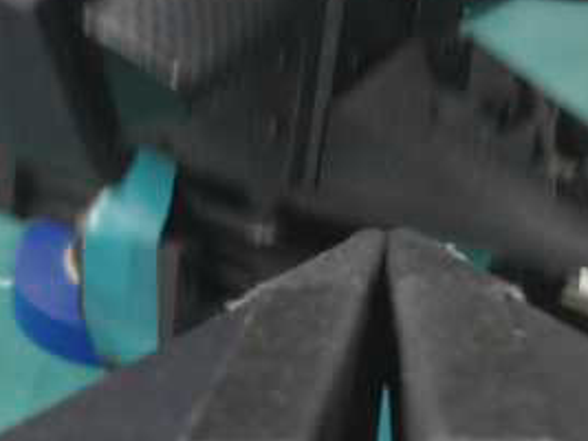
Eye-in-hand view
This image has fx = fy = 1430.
Input: the depth at the point at column 265, row 232?
Output: Roughly 252 millimeters
Input: What distance separates the point at column 527, row 201 from the camera?
Output: Roughly 243 millimeters
Input: What is the distance between the camera and the point at column 168, row 78?
Output: Roughly 203 millimeters
